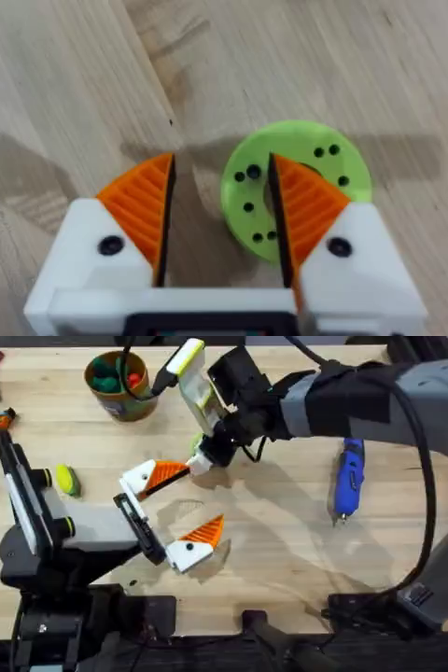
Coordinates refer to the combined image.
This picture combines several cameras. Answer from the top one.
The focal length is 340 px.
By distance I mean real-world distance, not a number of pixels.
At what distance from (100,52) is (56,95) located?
0.137 ft

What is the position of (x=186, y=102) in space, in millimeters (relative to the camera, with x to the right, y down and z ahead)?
(-24, -44, 225)

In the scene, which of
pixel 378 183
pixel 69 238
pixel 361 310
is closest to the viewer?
pixel 361 310

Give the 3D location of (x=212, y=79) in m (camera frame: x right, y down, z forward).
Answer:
(-0.008, -0.059, 0.224)

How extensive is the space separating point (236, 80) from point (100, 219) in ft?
0.44

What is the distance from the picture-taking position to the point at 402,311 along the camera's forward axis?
0.322 feet

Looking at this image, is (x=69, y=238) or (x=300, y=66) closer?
(x=69, y=238)

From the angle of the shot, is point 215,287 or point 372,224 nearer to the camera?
point 372,224

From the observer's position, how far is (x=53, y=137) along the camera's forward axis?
0.754 feet

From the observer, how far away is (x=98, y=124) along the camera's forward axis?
22.8 centimetres

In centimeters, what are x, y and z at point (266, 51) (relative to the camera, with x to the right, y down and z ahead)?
(2.8, -7.6, 22.3)

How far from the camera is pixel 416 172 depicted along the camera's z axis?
8.49 inches

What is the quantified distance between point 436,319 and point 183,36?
24.1 cm

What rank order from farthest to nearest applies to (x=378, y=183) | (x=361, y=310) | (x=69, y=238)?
(x=378, y=183), (x=69, y=238), (x=361, y=310)

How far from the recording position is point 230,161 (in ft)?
0.72

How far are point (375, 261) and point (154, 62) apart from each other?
0.590 feet

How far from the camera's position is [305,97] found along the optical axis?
22.1 cm

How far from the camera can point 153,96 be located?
226mm

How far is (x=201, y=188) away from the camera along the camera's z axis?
8.80 inches

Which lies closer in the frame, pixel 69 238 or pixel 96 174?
pixel 69 238

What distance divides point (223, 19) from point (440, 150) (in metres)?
0.16

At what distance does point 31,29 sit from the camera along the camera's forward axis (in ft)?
0.76

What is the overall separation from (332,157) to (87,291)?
0.17m
